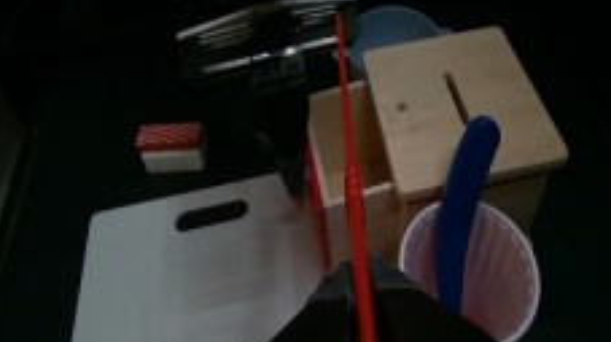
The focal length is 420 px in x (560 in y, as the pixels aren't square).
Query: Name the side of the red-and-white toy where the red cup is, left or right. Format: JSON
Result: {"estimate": "right"}
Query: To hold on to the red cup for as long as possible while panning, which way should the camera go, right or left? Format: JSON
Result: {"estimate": "right"}
